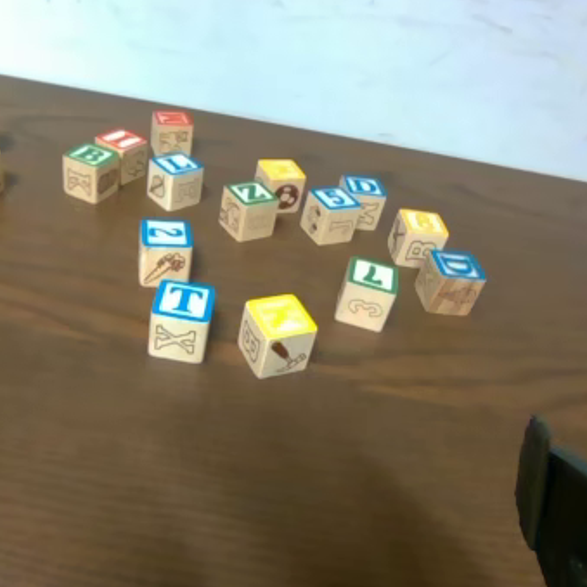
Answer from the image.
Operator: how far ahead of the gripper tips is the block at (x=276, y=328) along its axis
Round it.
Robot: 18 cm.
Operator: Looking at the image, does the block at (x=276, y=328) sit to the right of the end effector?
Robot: Yep.
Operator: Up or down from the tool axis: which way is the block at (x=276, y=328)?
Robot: Down.
